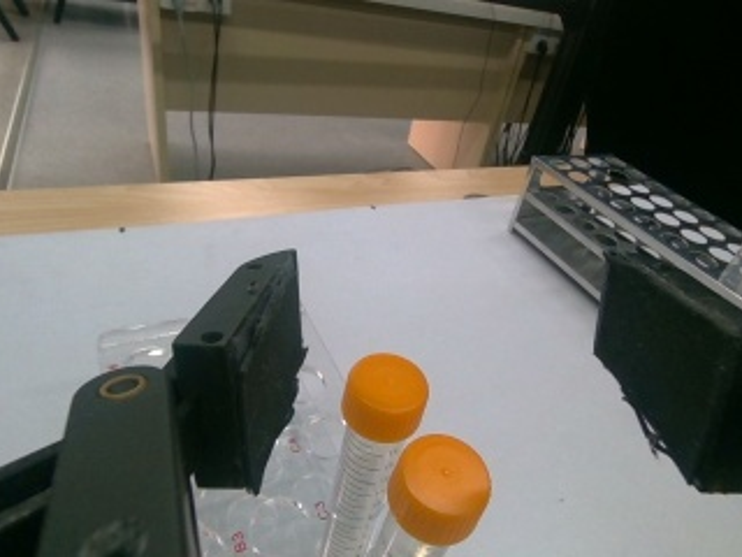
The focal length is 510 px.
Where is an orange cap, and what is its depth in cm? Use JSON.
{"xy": [441, 479], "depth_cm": 10.6}
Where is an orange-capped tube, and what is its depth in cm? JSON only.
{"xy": [386, 388], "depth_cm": 12.3}
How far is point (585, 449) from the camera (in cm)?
27.7
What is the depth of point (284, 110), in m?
1.525
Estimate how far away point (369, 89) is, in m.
1.584
